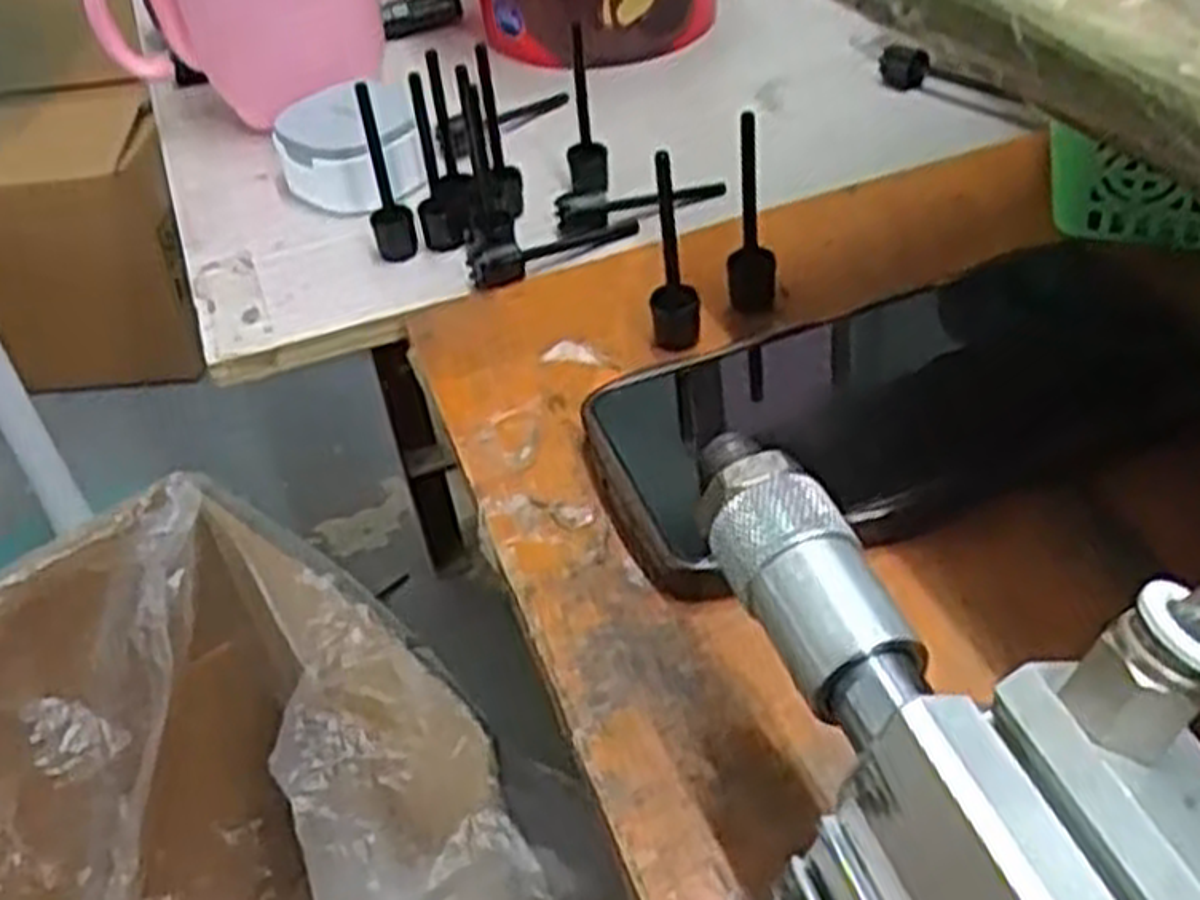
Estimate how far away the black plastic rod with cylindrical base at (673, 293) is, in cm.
36.0
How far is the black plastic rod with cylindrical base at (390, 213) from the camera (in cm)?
41.2
